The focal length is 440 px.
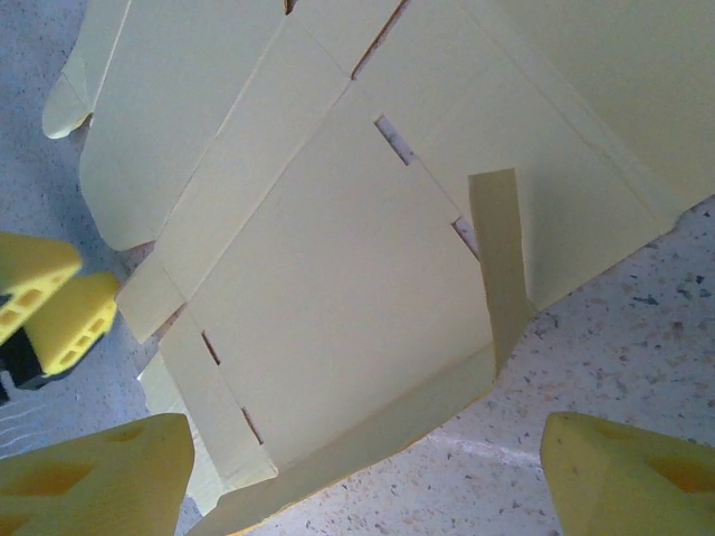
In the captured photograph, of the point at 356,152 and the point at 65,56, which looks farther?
the point at 65,56

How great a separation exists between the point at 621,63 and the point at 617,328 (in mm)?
68

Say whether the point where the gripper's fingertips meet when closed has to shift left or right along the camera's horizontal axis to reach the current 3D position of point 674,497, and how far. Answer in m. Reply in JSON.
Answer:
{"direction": "right", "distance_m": 0.042}

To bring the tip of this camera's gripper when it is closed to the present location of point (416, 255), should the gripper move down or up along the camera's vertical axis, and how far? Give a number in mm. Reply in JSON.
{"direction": "up", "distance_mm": 41}

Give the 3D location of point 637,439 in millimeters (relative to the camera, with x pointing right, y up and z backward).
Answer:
(49, -29, -76)

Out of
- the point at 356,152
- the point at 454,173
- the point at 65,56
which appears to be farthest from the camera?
the point at 65,56

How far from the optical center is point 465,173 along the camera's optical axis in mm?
135

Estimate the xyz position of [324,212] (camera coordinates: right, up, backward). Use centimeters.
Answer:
(-1.3, 2.3, -17.1)

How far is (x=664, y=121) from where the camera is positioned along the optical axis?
10.5 cm

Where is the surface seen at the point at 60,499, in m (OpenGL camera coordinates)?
(-0.042, -0.032, -0.061)

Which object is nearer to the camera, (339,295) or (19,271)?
(339,295)

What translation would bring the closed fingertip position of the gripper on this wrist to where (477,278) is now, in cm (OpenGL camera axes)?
(3.6, 3.3, -4.5)

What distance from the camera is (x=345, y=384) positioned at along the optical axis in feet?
0.58

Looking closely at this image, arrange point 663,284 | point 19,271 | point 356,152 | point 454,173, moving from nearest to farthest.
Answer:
point 663,284 → point 454,173 → point 356,152 → point 19,271

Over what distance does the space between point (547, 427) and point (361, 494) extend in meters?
0.11

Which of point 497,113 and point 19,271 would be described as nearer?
point 497,113

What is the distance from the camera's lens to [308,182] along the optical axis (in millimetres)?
173

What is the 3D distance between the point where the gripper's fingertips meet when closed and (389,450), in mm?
62

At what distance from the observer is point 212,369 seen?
0.23 meters

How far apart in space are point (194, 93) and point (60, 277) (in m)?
0.11

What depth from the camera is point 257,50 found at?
0.592 ft

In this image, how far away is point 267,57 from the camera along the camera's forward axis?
6.99 inches

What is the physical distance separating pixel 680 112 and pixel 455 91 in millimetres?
59

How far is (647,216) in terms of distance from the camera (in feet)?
0.36

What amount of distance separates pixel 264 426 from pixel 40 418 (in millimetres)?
327

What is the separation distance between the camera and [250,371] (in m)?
0.21

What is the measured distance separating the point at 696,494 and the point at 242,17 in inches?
8.19
